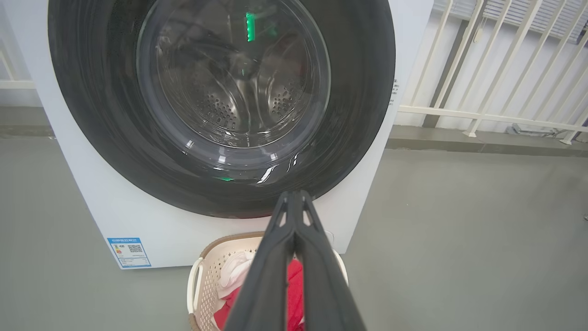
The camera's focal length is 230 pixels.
### Tell me the distance between the camera and the surface at (312, 156). Answer in meters. No need to be exact.
Depth: 0.43 m.

### Say whether the surface at (405, 128) is located less than 4 m from the camera that shot this. Return a boolean.
true

### What distance separates the surface at (260, 26) from the camera in meters? No need to be exact.
0.34 m, roughly.

### How far off is the surface at (396, 71) from the surface at (260, 26) in meters? No need to be exact.
Close to 0.24 m.

### Hey, which is nearer the camera, the surface at (275, 93) or the surface at (416, 259)?
The surface at (275, 93) is nearer the lens.

### Kindly provide the distance between the surface at (275, 93) and the surface at (312, 156). Answer in meters. No need to be exact.
My estimate is 0.13 m.

